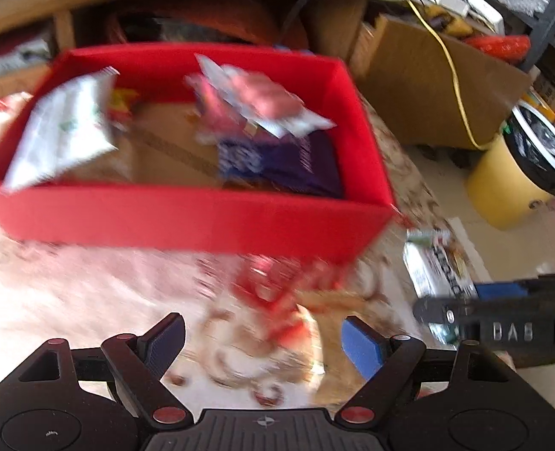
### 41 cm: is the red box at x=180, y=220 farther than that from the camera?
nope

### Estimate how far from the lens the yellow bin at x=517, y=182 is. (Unit: centimeters)
The depth is 58.1 cm.

### The white packet at x=66, y=130 or the cardboard box at x=428, y=87, which one's closer?
Pretty sure it's the white packet.

### Could you estimate how far the sausage pack at x=266, y=101 is from the camera in centimeters?
Roughly 20.3 cm.

### How far back from the lens is the purple wafer pack at x=283, y=160 in centimeters?
I'd say 23.4 cm.

